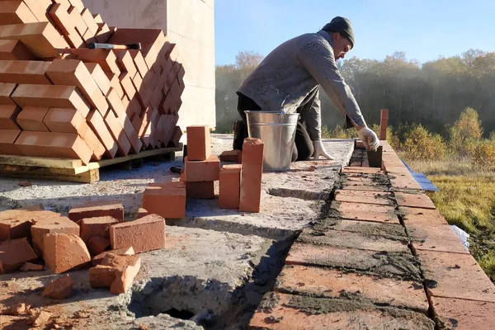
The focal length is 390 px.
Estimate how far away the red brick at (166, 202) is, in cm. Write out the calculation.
Endpoints: (142, 199), (186, 199)
Real size ≈ 23.2 cm
Size in pixels = 186 - 142 = 44 px
Distance from the camera = focal length × real size / size in pixels = 390 × 23.2 / 44 = 205.6 cm
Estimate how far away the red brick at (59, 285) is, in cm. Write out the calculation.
Endpoints: (42, 291), (72, 291)
Real size ≈ 9.7 cm
Size in pixels = 72 - 42 = 30 px
Distance from the camera = focal length × real size / size in pixels = 390 × 9.7 / 30 = 126.1 cm
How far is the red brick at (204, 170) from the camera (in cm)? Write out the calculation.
Endpoints: (184, 168), (220, 168)
Real size ≈ 21.7 cm
Size in pixels = 220 - 184 = 36 px
Distance from the camera = focal length × real size / size in pixels = 390 × 21.7 / 36 = 235.1 cm
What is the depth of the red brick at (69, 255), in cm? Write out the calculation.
Endpoints: (42, 254), (90, 254)
Real size ≈ 17.9 cm
Size in pixels = 90 - 42 = 48 px
Distance from the camera = focal length × real size / size in pixels = 390 × 17.9 / 48 = 145.4 cm
